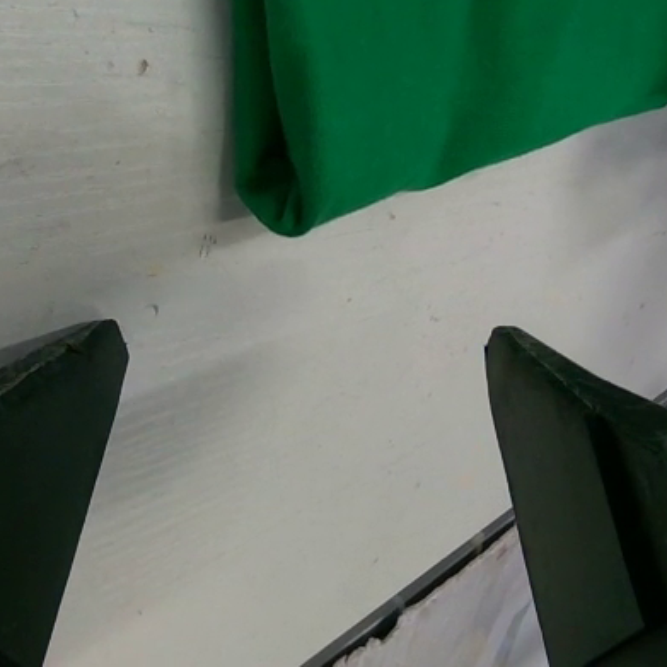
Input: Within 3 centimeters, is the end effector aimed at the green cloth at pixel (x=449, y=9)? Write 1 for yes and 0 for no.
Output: 0
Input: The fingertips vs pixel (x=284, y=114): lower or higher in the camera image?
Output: lower
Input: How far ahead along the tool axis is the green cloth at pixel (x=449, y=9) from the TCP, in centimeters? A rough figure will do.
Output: about 7 centimeters
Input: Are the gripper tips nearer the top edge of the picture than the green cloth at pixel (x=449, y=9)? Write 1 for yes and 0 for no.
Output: 0
